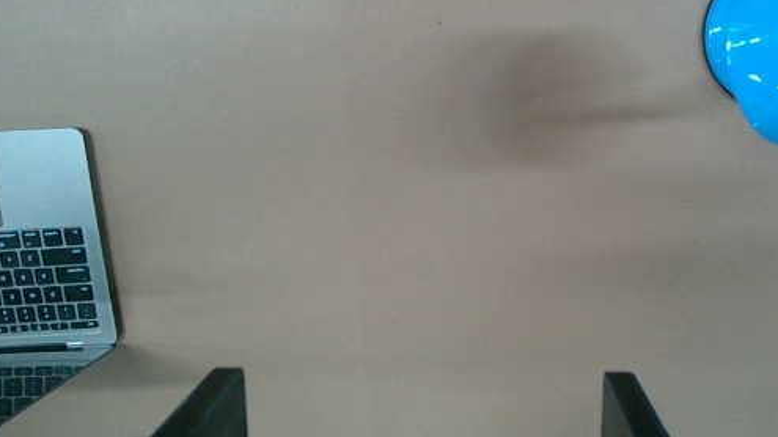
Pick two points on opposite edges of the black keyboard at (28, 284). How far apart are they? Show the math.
Actual size ≈ 9.9 cm
Edges: (25, 229), (31, 330)
Size in pixels = √((31 - 25)² + (330 - 229)²) = 101 px
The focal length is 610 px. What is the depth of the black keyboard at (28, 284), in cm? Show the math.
Distance from the camera = focal length · actual size / size in pixels = 610 · 9.9 / 101 = 59.8 cm
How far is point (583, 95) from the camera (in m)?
0.560
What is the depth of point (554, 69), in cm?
55.5
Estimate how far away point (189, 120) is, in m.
0.552
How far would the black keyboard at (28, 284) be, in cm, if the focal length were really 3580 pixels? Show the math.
Distance from the camera = focal length · actual size / size in pixels = 3580 · 9.9 / 101 = 350.9 cm
